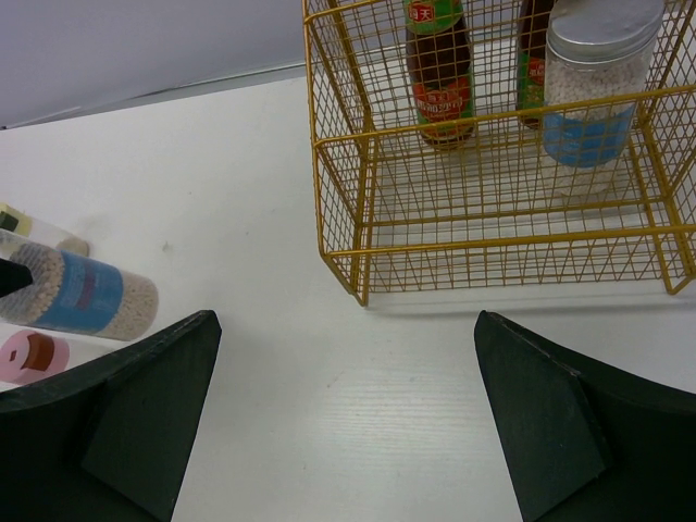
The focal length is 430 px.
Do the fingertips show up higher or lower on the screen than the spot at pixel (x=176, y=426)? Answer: Higher
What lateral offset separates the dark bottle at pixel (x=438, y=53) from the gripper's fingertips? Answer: Right 0.069 meters
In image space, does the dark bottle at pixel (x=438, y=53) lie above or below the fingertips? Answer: Above
